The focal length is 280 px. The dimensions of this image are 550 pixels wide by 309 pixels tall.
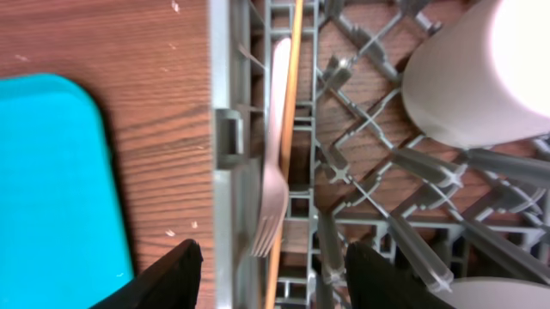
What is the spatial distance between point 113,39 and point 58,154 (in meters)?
0.119

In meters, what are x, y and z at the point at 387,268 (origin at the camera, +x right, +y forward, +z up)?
(0.029, 0.071, -0.029)

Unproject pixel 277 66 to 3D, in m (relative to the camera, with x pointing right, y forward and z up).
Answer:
(0.003, 0.196, 0.061)

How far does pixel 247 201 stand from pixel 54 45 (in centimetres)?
23.3

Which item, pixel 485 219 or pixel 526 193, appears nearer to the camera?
pixel 526 193

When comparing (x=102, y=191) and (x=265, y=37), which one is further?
(x=102, y=191)

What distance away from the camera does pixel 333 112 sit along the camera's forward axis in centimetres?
22.0

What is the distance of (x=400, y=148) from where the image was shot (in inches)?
8.04

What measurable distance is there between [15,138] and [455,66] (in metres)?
0.351

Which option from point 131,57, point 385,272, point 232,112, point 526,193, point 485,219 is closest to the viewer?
point 385,272

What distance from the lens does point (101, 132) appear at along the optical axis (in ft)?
0.766

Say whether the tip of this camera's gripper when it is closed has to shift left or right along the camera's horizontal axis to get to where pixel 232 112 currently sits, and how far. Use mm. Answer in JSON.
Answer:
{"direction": "left", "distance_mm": 21}

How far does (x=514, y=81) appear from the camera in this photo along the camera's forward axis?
3.85 inches

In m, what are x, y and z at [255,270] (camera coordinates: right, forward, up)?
(-0.011, 0.185, -0.078)

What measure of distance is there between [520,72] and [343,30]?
0.133 meters

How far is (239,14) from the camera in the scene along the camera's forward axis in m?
0.152

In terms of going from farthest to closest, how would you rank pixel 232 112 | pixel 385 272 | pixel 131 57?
pixel 131 57 > pixel 232 112 > pixel 385 272

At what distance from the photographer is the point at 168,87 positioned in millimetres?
238

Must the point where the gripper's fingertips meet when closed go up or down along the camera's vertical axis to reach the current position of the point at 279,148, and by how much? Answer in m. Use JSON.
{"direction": "up", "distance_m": 0.038}

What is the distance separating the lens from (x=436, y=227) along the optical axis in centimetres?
21.1

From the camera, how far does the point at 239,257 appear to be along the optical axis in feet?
0.502

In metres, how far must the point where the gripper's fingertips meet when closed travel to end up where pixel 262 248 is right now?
0.080

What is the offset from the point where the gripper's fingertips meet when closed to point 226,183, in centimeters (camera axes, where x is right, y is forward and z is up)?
(-2.2, 4.2, 2.0)

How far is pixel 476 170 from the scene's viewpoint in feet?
0.688

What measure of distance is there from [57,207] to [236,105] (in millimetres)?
233

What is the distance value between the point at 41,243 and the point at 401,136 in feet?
1.133
